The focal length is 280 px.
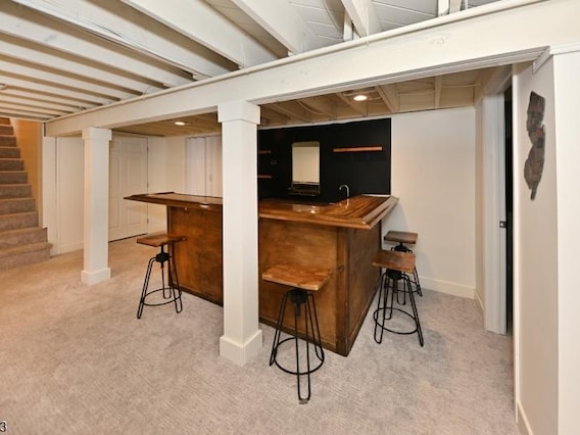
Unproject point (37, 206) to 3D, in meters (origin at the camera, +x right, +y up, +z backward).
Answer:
(-4.30, 0.18, -4.60)

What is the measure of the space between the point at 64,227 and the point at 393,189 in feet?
17.9

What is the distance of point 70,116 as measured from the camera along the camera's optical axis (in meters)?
3.62

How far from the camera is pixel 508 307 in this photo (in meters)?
2.95

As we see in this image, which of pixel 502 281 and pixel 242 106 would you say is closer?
pixel 242 106

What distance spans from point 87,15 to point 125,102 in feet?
4.97

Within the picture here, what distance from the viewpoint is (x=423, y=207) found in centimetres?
361

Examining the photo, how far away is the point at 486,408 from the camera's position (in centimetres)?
174

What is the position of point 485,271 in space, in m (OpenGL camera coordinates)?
(1.77, -0.49, -2.64)

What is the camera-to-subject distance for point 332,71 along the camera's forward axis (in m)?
1.69

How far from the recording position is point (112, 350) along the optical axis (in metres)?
2.21

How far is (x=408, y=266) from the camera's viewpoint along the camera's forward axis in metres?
2.33

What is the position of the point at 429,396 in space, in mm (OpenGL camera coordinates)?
(883, -1141, -1830)

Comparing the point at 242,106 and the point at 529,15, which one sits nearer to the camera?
the point at 529,15

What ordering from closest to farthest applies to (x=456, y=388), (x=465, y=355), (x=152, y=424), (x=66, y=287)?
(x=152, y=424) → (x=456, y=388) → (x=465, y=355) → (x=66, y=287)

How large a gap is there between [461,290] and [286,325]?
223cm

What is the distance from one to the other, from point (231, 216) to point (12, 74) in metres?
2.18

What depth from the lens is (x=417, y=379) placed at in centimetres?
199

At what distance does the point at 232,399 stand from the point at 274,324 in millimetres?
913

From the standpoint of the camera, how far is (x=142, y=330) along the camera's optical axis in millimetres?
2518

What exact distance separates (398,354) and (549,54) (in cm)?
207

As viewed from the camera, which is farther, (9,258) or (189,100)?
(9,258)

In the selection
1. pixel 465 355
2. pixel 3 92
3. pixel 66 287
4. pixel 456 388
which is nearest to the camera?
pixel 456 388
